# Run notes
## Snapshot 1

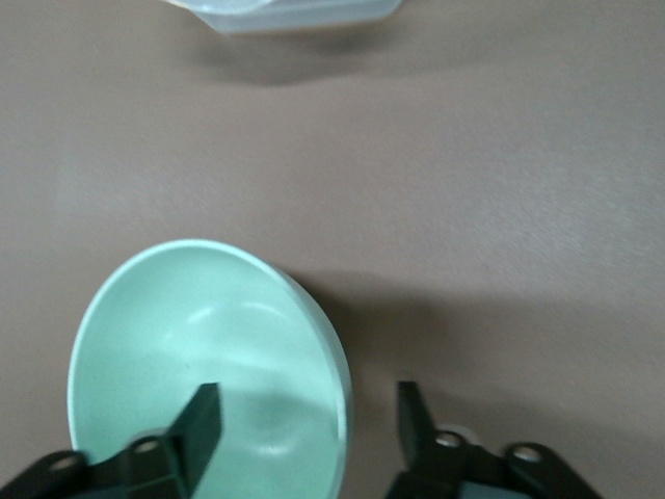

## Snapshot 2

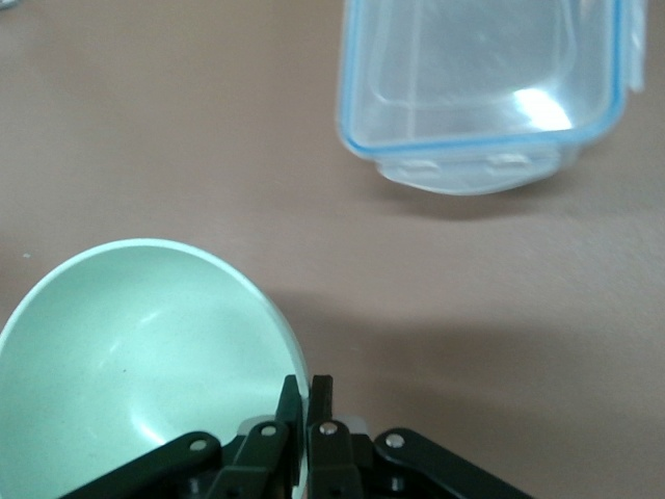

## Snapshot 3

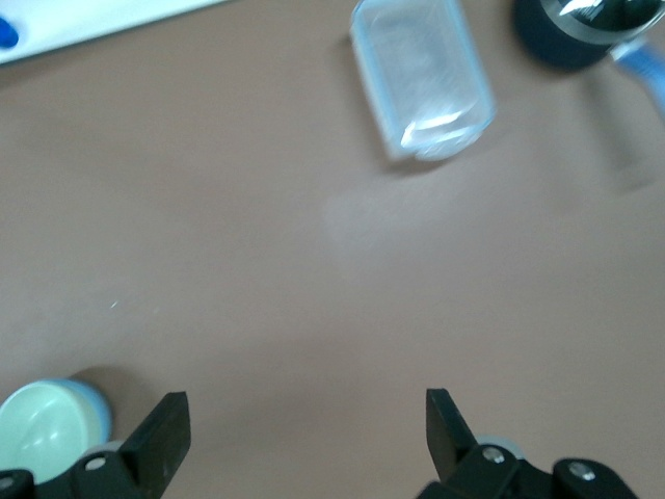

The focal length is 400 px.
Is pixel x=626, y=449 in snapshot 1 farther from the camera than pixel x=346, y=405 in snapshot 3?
no
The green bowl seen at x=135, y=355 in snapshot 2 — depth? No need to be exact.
197 millimeters
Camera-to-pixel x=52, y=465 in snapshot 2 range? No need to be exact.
177 millimeters
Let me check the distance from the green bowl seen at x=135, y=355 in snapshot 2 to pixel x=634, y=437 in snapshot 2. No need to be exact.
258 millimeters
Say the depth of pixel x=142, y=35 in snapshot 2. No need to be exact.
409 millimeters
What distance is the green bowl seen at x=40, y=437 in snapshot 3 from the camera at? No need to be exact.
498 millimeters
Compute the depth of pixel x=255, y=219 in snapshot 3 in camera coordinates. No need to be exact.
557 millimeters
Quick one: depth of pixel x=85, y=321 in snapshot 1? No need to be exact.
182 millimeters
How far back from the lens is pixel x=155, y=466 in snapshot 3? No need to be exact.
120 millimeters
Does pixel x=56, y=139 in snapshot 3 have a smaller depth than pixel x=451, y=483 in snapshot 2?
no
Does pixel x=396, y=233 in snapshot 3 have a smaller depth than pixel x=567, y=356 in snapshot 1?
no
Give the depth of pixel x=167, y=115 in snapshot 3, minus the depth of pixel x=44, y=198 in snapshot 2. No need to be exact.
112 millimeters
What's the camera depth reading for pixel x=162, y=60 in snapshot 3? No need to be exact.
565 millimeters
